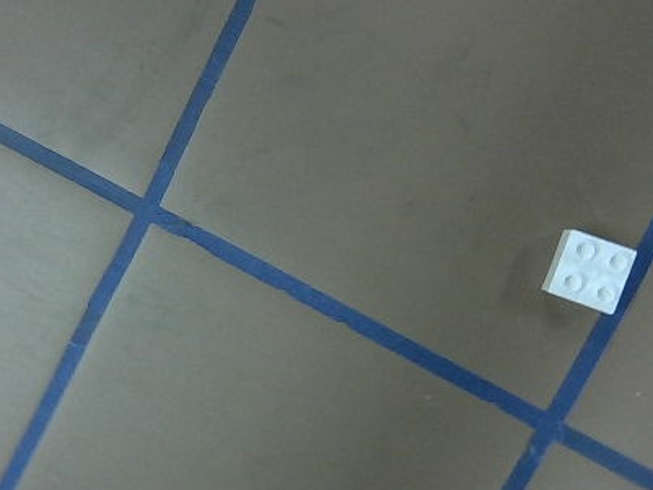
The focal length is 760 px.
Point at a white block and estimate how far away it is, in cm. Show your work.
Pixel: (590, 267)
Endpoints: (554, 258), (624, 283)
Apparent span = sqrt((624 - 554)^2 + (283 - 258)^2) = 74 px
Actual span: about 3.4 cm
Distance = focal length * actual span / apparent span = 760 * 3.4 / 74 = 34.9 cm
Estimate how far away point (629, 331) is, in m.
0.374
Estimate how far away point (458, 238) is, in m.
0.386
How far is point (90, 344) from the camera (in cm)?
41.7
